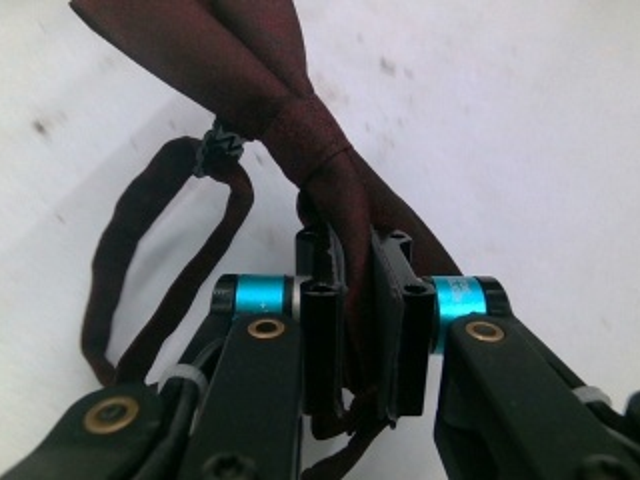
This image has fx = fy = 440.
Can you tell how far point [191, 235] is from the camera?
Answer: Around 15.4 centimetres.
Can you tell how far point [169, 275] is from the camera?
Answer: Around 14.8 centimetres.
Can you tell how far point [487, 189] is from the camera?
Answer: Around 17.0 centimetres.
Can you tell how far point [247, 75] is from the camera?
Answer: Around 8.4 centimetres.
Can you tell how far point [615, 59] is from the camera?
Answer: Around 20.5 centimetres.
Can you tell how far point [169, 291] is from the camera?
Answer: Around 14.5 centimetres.
